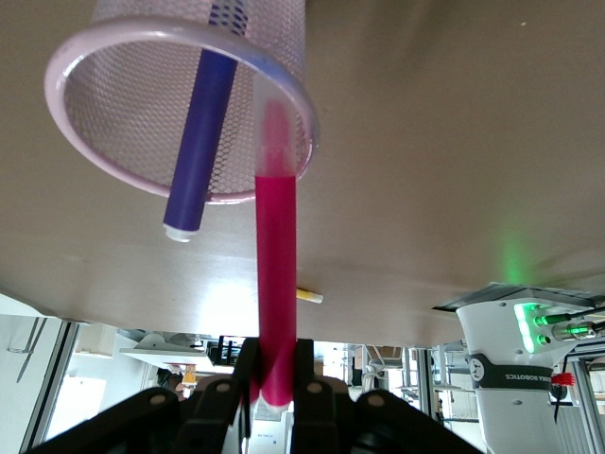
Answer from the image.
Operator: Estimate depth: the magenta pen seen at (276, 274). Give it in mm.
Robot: Around 133 millimetres.
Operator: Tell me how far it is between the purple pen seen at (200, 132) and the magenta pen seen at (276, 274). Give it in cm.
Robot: They're about 6.4 centimetres apart.
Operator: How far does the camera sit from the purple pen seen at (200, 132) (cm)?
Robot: Somewhere near 14.5 centimetres.
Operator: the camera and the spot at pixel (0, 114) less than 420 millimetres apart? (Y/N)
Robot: Y
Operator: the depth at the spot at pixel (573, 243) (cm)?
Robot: The spot at pixel (573, 243) sits about 41.3 centimetres away.
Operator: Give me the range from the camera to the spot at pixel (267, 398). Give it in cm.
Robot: Close to 14.4 centimetres.
